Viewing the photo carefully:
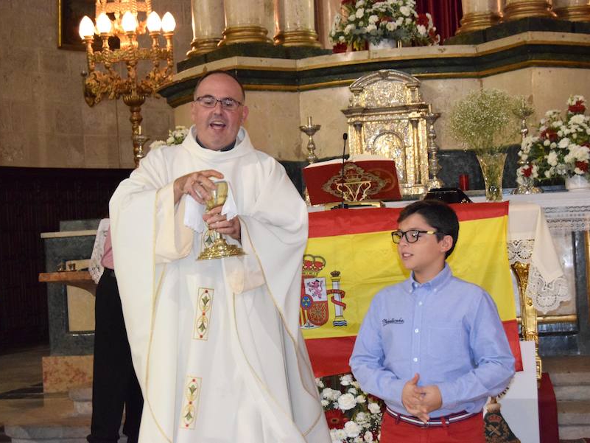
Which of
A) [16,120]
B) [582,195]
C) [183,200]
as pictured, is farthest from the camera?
[16,120]

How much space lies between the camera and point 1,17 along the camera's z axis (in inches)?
514

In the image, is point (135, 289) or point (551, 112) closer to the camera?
point (135, 289)

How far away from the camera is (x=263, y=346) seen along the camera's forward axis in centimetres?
418

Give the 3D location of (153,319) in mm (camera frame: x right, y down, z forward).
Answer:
(-604, 418, 4182)

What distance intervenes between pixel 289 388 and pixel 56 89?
10176 millimetres

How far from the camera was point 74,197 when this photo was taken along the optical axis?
1356cm

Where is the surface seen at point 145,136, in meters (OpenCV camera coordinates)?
(-1.32, -0.75, 8.66)

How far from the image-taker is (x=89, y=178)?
44.9ft

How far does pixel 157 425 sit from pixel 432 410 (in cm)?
131

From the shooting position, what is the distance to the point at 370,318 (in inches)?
145

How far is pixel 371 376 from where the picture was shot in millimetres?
3493

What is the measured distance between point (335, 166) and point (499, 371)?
315cm

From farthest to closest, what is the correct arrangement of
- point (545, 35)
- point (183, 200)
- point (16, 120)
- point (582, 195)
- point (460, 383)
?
point (16, 120) → point (545, 35) → point (582, 195) → point (183, 200) → point (460, 383)

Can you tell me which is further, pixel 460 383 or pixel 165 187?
pixel 165 187

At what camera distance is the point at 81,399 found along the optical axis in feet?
23.4

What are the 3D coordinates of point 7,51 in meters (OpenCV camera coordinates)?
(-3.83, -2.27, 13.06)

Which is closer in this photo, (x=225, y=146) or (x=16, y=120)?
(x=225, y=146)

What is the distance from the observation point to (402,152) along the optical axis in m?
8.33

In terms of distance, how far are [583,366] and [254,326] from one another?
329 centimetres

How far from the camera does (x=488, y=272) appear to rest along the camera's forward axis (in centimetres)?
562

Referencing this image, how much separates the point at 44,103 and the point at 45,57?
2.14 ft

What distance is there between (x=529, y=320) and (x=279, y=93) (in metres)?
3.71
